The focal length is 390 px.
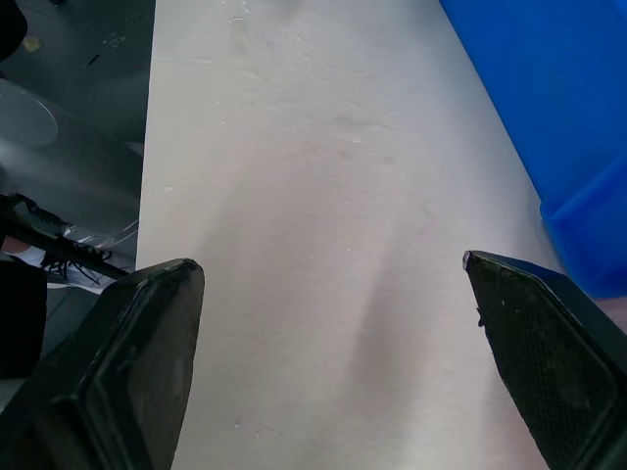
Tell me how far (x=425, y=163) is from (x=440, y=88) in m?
0.057

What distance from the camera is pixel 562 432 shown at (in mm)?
64

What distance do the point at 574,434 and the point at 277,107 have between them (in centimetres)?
20.3

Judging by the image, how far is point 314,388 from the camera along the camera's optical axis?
15.2 cm

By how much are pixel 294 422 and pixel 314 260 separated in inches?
2.68

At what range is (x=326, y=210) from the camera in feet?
0.627

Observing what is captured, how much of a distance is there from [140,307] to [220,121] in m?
0.172

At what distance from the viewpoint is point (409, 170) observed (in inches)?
7.92

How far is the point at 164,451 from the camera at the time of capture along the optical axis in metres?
0.068

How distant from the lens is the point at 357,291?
0.171 metres

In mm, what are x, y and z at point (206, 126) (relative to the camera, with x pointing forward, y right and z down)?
(216, -60, -59)

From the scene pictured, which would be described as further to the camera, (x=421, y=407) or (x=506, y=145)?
(x=506, y=145)

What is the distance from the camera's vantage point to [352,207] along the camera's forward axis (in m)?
0.191

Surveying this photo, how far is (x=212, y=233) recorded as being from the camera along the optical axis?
18.5cm

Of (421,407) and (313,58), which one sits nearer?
(421,407)

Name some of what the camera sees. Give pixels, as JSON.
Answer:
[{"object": "blue tub", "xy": [550, 108]}]

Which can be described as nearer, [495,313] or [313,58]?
[495,313]

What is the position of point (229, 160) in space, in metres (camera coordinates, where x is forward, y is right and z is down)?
(0.206, -0.044, -0.039)
